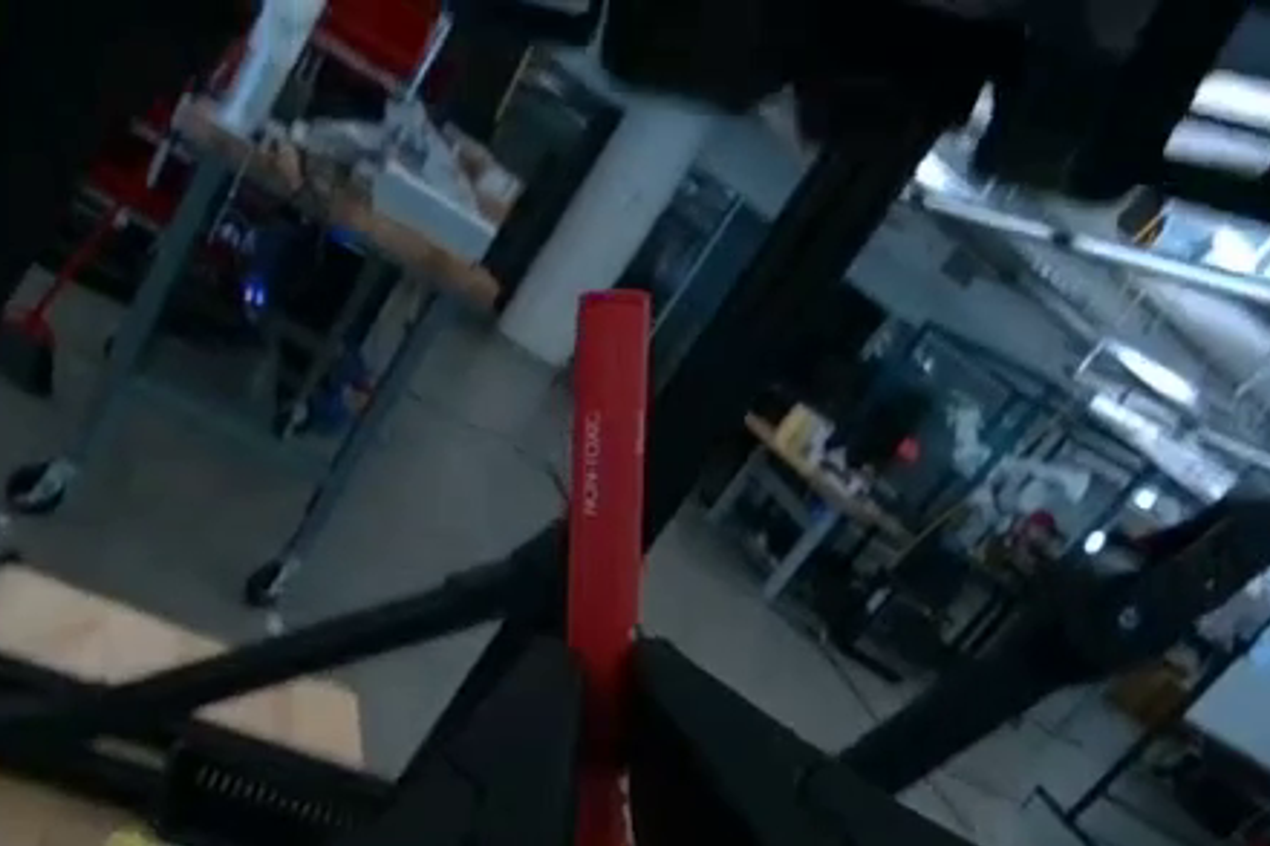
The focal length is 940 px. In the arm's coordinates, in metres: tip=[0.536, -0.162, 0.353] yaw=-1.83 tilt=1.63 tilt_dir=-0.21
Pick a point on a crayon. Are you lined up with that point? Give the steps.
Crayon: pixel (596, 622)
Going straight down, the gripper lands at: (609, 691)
Error right in the picture ≈ -0.006 m
Error up in the picture ≈ 0.000 m
Picture right, in the arm's axes = (cos(yaw), sin(yaw)) = (cos(-1.83), sin(-1.83)) = (-0.256, -0.967)
Picture up, in the arm's axes = (-sin(yaw), cos(yaw)) = (0.967, -0.256)
Move = error right · picture right + error up · picture up = -0.006 · (-0.256, -0.967) + 0.000 · (0.967, -0.256) = (0.002, 0.006) m
New position = tip + move = (0.536, -0.162) + (0.002, 0.006) = (0.538, -0.156) m
Length of the move = √(0.002² + 0.006²) = 0.006 m
Lined up (within 0.02 m)? 0.006 < 0.02, so yes
